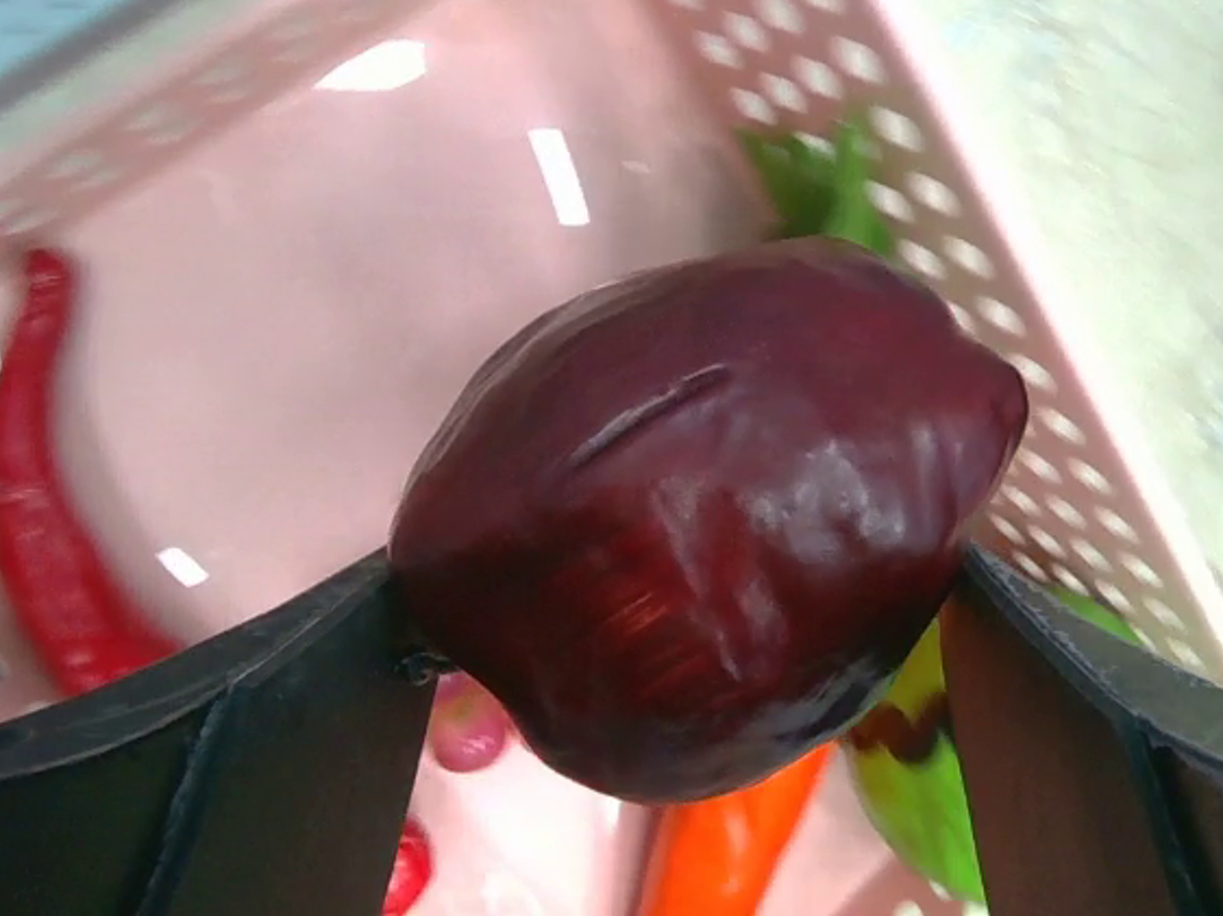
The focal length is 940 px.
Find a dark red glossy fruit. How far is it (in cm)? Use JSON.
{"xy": [706, 477], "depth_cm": 10.5}
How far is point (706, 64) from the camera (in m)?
0.22
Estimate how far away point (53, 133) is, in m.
0.14
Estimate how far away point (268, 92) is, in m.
0.19
